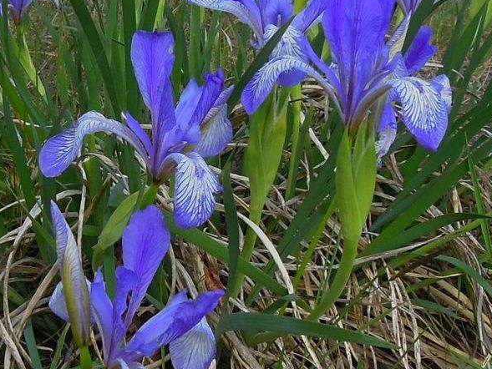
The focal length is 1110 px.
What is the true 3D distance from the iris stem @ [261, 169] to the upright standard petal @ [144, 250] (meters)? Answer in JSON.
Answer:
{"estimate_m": 0.074}
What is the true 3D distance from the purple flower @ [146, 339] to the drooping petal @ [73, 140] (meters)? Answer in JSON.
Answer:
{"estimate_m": 0.081}
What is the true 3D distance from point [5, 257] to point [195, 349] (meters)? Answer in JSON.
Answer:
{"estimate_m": 0.148}
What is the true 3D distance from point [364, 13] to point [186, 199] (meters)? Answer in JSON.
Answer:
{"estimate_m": 0.097}
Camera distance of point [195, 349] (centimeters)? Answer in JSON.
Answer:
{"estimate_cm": 42.7}
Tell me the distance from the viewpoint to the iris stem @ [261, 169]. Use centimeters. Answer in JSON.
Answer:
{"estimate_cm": 47.9}
